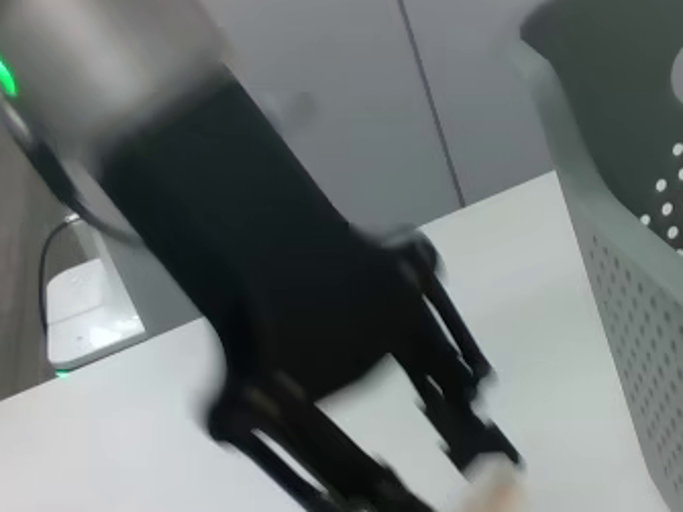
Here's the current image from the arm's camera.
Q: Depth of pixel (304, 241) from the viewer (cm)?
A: Somewhere near 35.8 cm.
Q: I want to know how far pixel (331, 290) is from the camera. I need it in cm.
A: Depth: 36.1 cm.
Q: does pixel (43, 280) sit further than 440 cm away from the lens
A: no
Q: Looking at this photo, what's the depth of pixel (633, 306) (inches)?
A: Roughly 14.5 in from the viewpoint.
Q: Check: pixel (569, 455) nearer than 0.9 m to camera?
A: yes
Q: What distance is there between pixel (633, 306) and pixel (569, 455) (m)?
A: It's about 0.153 m.
